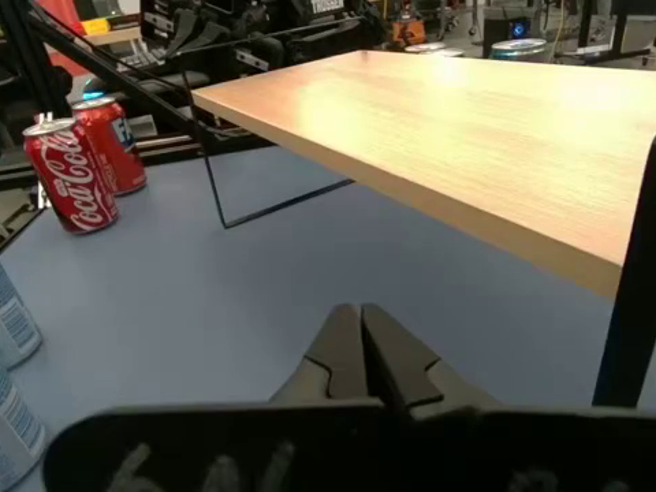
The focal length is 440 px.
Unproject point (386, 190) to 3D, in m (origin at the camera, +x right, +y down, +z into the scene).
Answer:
(0.024, -0.023, 0.185)

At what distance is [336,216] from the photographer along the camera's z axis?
1.658 feet

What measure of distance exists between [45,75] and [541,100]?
0.733 meters

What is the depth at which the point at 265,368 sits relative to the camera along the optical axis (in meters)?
0.312

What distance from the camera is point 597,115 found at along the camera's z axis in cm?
20.7

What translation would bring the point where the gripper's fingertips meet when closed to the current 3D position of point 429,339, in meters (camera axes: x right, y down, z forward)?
(0.066, 0.049, 0.213)

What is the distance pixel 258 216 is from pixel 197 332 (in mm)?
205

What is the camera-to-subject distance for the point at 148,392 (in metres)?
0.303

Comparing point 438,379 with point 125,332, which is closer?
point 438,379

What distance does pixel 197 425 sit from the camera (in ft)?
0.114

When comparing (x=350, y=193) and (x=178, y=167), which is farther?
(x=178, y=167)

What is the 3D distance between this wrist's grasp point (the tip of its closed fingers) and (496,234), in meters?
0.063

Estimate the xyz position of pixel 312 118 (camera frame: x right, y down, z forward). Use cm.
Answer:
(-0.9, -7.6, 26.1)

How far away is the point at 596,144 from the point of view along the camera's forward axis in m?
0.179

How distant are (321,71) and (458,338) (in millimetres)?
251

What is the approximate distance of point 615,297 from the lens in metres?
0.114

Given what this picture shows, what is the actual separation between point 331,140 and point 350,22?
2.003ft

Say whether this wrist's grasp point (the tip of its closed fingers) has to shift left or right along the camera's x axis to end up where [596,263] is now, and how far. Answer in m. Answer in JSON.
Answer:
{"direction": "right", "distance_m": 0.064}

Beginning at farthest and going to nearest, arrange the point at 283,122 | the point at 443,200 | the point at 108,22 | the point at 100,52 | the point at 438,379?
the point at 108,22
the point at 100,52
the point at 283,122
the point at 443,200
the point at 438,379

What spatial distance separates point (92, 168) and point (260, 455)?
0.561 meters

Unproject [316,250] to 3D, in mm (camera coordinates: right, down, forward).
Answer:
(-12, 5, 442)

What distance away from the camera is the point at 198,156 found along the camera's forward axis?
30.01 inches

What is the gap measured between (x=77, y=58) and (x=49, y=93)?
0.073 meters

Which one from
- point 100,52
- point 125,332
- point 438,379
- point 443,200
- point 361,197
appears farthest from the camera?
point 100,52

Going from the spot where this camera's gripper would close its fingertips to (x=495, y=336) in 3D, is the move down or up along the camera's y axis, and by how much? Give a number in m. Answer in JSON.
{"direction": "down", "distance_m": 0.046}

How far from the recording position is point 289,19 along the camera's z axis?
0.650 m

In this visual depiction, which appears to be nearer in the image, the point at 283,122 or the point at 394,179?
the point at 394,179
